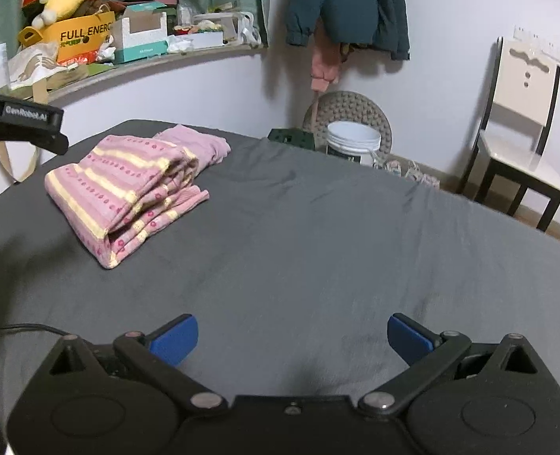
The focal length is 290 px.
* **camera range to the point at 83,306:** 9 inches
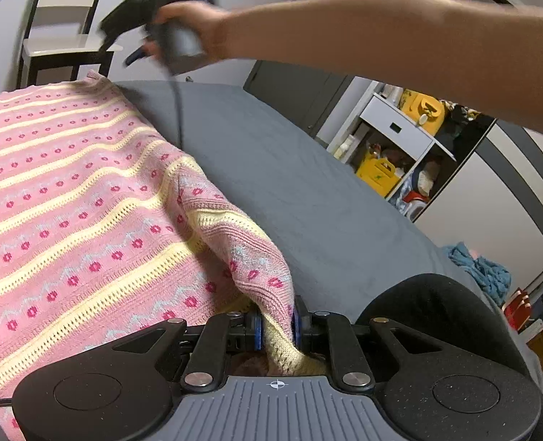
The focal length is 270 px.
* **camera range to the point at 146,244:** 7 inches
